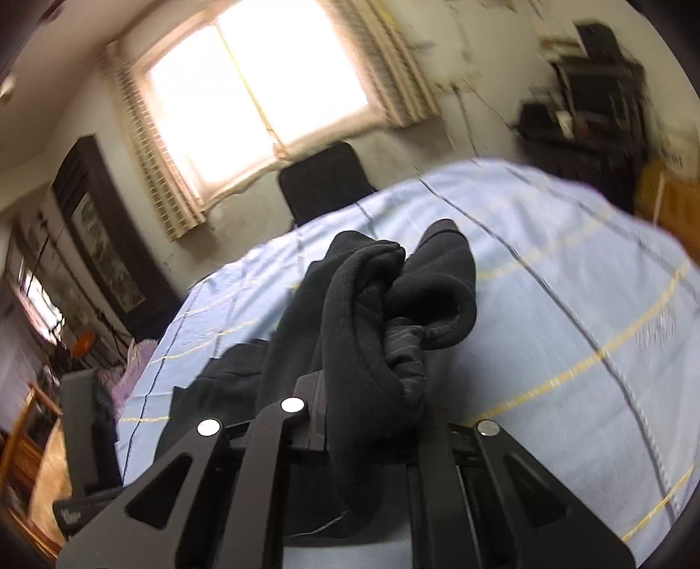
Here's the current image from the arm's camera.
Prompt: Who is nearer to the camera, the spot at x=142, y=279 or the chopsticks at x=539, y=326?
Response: no chopsticks in view

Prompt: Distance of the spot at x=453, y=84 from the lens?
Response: approximately 1.043 meters

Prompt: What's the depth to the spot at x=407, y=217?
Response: approximately 0.502 meters

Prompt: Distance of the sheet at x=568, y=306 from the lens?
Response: approximately 0.200 meters

